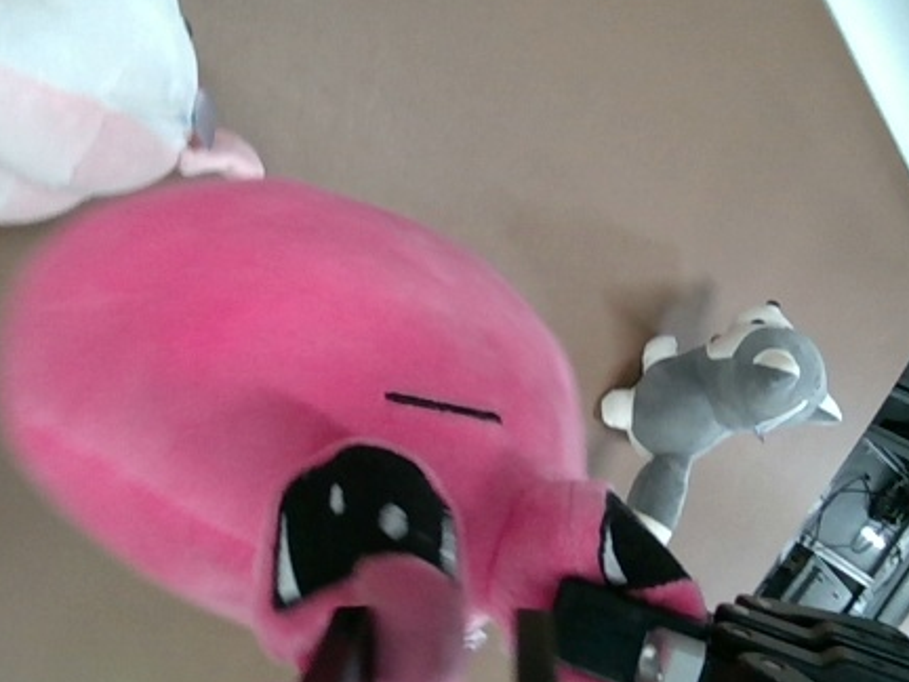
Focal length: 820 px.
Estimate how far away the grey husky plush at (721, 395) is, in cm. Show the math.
Real size ≈ 18.9 cm
Edge pixels: (641, 453), (807, 336)
Size in the image = √((807 - 641)² + (453 - 336)²) = 203 px
Depth = focal length × real size / size in the image = 820 × 18.9 / 203 = 76.3 cm
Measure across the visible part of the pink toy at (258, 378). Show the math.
Real size ≈ 18.4 cm
Edge pixels: (59, 233), (554, 594)
Size in the image = √((554 - 59)² + (594 - 233)²) = 613 px
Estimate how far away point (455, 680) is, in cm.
16.5
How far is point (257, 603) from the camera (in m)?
0.19
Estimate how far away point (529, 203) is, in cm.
66.8
